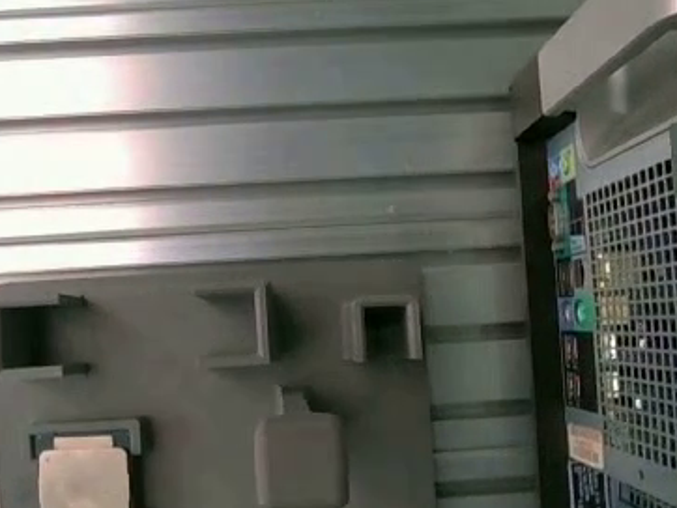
(1) How far is pixel [576, 456] from me, looking through this camera?
Solution: Roughly 0.356m.
(2) Which one is more in the foreground, the cpu at [83, 482] or pixel [262, 480]?
Solution: Pixel [262, 480].
(3) distance camera pixel [43, 462]
Solution: Roughly 0.341m.
(4) So how far away from us is pixel [6, 385] in this picture?
Solution: Roughly 0.358m.
(5) As seen in the photo, which lies farther from the camera: pixel [275, 482] or pixel [659, 124]?
Solution: Pixel [659, 124].
(6) What's the depth of pixel [659, 309] in this frame?
Solution: Roughly 0.277m.
